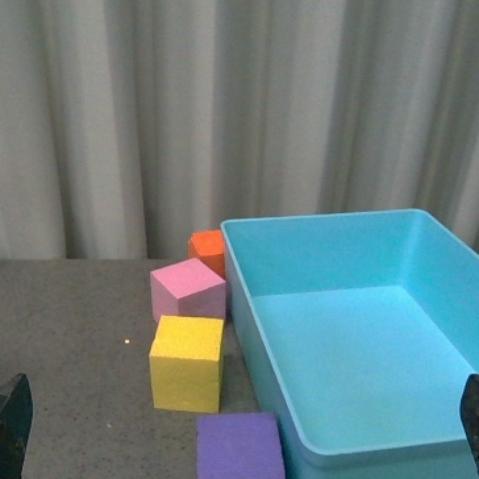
Question: right of the claw: the block at pixel <240, 454>?
Answer: Yes.

Question: Suppose you drive the end effector forward by 3 inches. Would you still come up short of the block at pixel <240, 454>?
Answer: Yes.

Question: Which direction along the image's vertical axis must the gripper shift to point at the block at pixel <240, 454>?
Answer: Down.

